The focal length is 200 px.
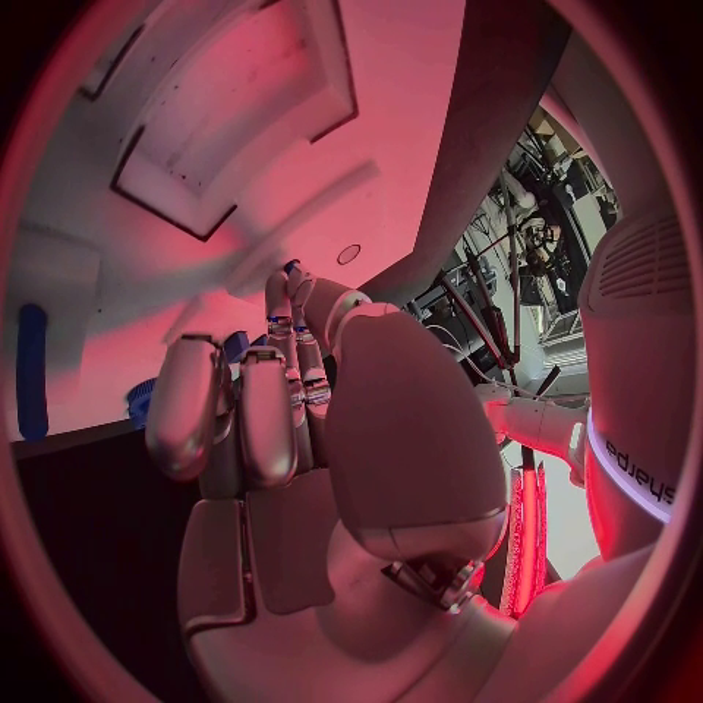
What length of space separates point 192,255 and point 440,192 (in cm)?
20.3

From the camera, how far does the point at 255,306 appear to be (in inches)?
5.95

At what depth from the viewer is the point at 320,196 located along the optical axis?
0.315ft

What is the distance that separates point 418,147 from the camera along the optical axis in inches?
3.70

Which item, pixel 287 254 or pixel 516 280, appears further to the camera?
pixel 516 280

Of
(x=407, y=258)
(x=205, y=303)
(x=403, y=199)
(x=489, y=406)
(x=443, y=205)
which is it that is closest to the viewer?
(x=205, y=303)

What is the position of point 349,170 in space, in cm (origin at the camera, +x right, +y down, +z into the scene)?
(0.2, -7.8, 9.0)

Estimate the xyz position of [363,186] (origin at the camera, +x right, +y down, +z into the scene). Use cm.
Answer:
(1.1, -8.0, 10.5)

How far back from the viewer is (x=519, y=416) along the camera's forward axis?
352 millimetres

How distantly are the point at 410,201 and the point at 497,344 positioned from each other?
674 mm

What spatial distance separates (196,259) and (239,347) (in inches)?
3.30

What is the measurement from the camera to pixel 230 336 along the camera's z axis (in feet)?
0.525

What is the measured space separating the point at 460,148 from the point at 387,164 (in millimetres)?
75

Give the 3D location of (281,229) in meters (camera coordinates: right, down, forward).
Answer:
(-0.036, -0.055, 0.101)

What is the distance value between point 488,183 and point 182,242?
0.981ft

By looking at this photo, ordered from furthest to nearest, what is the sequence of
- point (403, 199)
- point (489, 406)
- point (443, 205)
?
1. point (489, 406)
2. point (443, 205)
3. point (403, 199)

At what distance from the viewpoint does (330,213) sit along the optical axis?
0.353 ft

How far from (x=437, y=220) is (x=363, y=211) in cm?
13.5

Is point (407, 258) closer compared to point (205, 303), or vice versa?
point (205, 303)

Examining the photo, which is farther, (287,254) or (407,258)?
(407,258)

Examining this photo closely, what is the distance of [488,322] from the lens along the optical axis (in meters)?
0.620

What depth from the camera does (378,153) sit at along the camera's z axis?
3.48 inches

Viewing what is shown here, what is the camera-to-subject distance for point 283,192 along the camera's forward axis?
82mm
